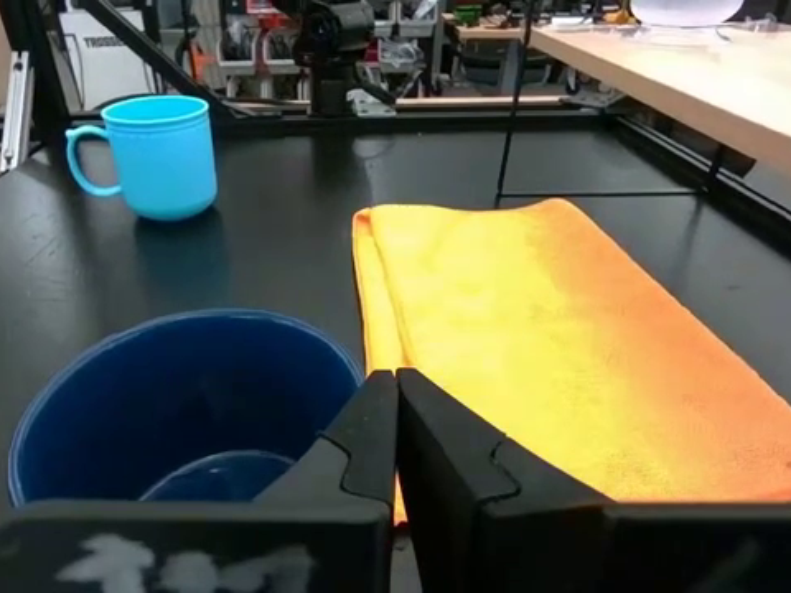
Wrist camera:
What's your best estimate of how long the dark-blue mug near <188, 409> is in inches? 4.4 inches
Next, the distance between the light-blue mug near <162, 155> and the dark-blue mug near <188, 409>. Measure in inches. 10.9 inches
